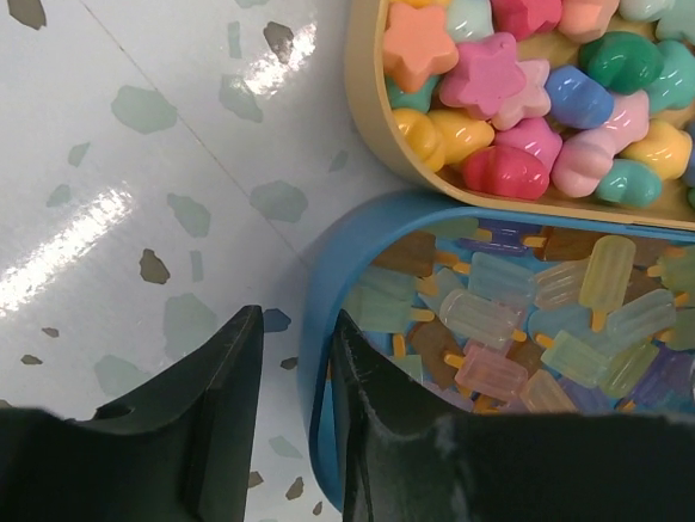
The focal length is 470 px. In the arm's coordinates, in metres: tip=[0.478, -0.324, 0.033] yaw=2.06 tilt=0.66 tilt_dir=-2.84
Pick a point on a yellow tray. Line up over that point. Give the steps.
Yellow tray: pixel (364, 74)
Spot straight below the gripper: (294, 315)
Offset right in the picture ≈ 0.015 m
Offset up in the picture ≈ 0.071 m
Picture right, in the arm's axes = (cos(yaw), sin(yaw)) = (cos(2.06), sin(2.06)) = (-0.470, 0.883)
Picture up, in the arm's axes = (-sin(yaw), cos(yaw)) = (-0.883, -0.470)
Move = offset right × picture right + offset up × picture up = 0.015 × (-0.470, 0.883) + 0.071 × (-0.883, -0.470) = (-0.070, -0.020) m
Goal = tip + move = (0.478, -0.324) + (-0.070, -0.020) = (0.408, -0.344) m
Distance to move = √((-0.070)² + (-0.020)²) = 0.073 m
Lined up already (within 0.02 m)? 0.073 ≥ 0.02, so no
